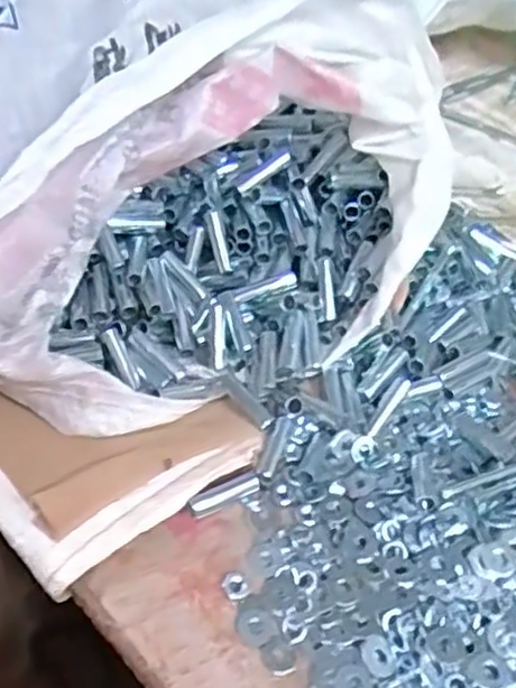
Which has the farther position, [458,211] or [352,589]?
[458,211]

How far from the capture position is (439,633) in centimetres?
38.9

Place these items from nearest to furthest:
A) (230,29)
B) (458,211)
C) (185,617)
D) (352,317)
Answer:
(185,617) < (230,29) < (352,317) < (458,211)

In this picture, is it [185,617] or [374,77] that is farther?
[374,77]

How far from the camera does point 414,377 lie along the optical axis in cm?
51.9

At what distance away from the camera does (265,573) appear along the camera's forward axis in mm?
412

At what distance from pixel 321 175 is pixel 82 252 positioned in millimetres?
181

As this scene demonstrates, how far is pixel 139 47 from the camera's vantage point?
0.498m

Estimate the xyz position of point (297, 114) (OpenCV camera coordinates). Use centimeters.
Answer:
(2.9, -17.4, 57.9)

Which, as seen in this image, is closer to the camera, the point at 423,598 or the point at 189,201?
the point at 423,598

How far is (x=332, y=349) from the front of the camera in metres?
0.507

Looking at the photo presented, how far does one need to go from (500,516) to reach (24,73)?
0.407 metres

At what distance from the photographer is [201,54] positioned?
44.7 centimetres

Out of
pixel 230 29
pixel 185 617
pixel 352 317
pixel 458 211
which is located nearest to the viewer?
pixel 185 617

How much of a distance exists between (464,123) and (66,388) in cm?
57.1

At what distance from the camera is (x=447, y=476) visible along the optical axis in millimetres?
470

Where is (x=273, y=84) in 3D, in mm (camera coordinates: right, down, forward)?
(8, -159, 464)

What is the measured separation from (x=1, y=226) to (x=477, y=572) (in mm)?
327

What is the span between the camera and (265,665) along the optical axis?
38.1cm

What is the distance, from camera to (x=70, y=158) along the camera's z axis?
0.426 m

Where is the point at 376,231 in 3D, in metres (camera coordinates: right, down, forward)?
(0.081, -0.078, 0.534)

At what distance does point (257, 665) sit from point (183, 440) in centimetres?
13.4

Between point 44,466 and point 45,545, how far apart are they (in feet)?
0.171
